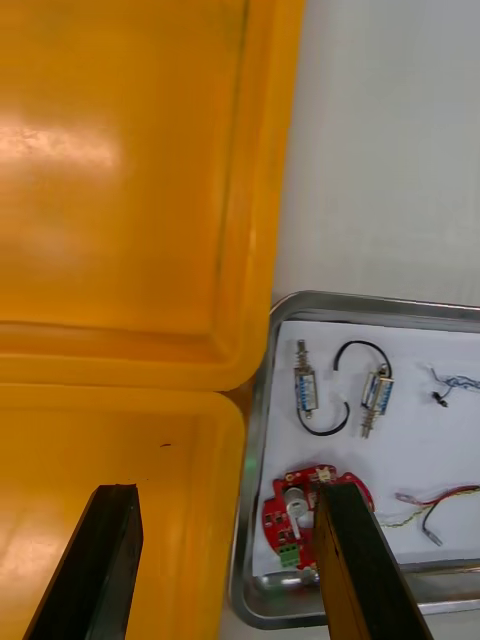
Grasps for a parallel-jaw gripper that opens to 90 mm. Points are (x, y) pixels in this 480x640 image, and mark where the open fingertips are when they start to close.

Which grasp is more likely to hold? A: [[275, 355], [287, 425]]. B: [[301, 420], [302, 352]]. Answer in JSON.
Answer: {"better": "B", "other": "slips"}

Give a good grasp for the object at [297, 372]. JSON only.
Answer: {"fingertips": [[280, 387], [324, 383]]}

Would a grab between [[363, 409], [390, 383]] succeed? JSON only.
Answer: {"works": false, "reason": "slips"}

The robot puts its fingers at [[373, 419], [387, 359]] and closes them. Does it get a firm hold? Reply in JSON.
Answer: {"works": false, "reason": "slips"}

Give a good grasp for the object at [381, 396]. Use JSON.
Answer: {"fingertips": [[358, 390], [398, 395]]}

